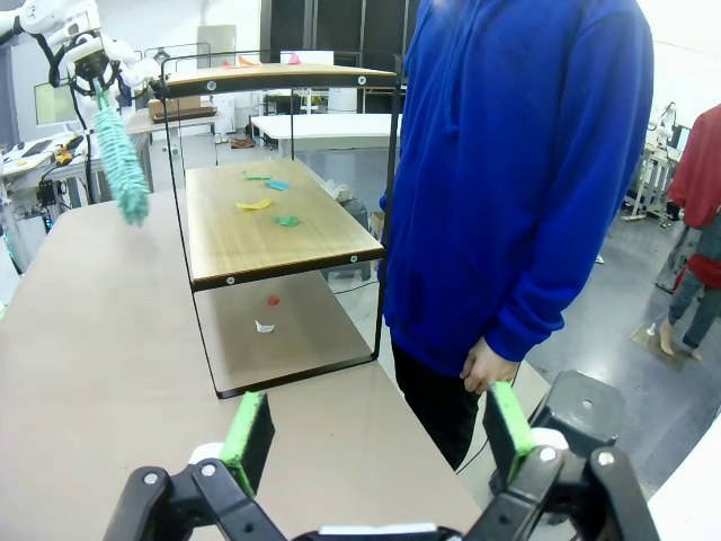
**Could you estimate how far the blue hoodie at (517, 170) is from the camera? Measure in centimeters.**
46.1 centimeters

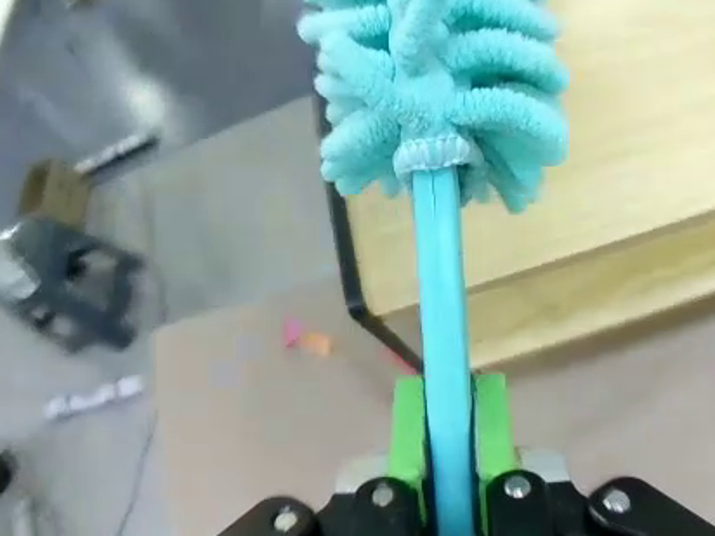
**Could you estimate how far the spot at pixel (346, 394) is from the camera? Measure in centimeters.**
71.5 centimeters

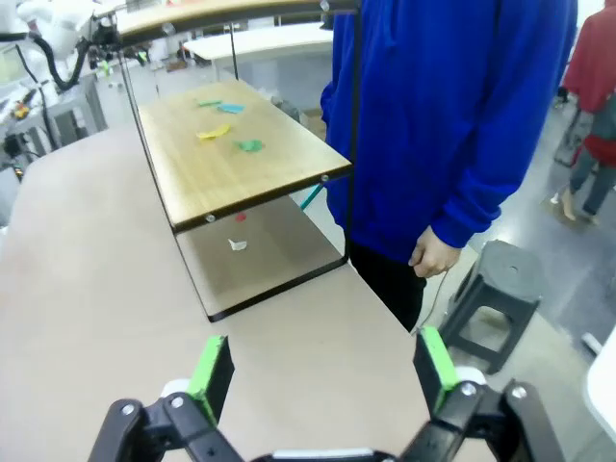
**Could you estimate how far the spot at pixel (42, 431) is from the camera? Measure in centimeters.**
28.8 centimeters

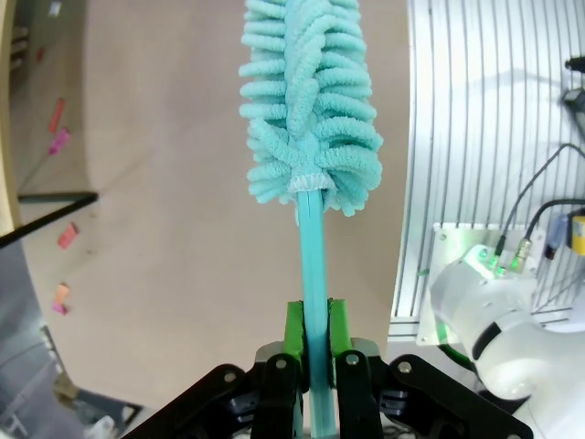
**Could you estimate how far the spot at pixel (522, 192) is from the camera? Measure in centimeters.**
48.8 centimeters

